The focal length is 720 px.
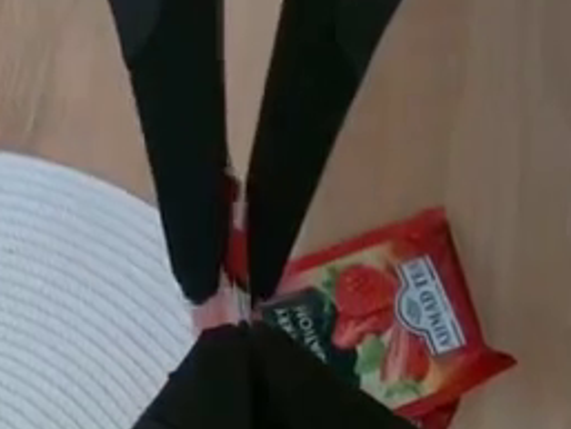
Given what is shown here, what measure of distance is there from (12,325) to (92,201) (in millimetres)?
57

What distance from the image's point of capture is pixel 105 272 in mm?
266

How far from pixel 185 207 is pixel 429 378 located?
17.3 centimetres

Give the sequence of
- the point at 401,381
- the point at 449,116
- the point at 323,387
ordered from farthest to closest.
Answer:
the point at 449,116 → the point at 401,381 → the point at 323,387

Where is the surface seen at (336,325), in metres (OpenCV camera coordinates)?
(0.016, 0.038, 0.253)

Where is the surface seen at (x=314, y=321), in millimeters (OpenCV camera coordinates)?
(9, 37, 254)

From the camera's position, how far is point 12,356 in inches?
10.31

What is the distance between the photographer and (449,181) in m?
0.266

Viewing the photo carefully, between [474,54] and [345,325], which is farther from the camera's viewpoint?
[474,54]

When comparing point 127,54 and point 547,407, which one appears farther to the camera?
point 547,407

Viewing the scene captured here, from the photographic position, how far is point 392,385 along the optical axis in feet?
0.815

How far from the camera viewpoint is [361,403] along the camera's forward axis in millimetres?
79

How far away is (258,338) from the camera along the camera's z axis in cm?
9.9

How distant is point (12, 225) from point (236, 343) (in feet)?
0.665

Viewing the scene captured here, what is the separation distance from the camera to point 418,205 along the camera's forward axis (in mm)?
265

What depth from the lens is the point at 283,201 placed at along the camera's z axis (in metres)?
0.100

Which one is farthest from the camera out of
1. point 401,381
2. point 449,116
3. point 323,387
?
point 449,116

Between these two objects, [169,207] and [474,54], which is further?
[474,54]

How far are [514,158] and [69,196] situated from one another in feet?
0.535

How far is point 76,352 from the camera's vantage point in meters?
0.261

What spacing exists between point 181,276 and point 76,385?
181 millimetres

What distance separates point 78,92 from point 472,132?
0.150 metres

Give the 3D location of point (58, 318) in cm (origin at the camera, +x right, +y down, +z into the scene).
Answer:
(-8.6, 4.0, 26.4)
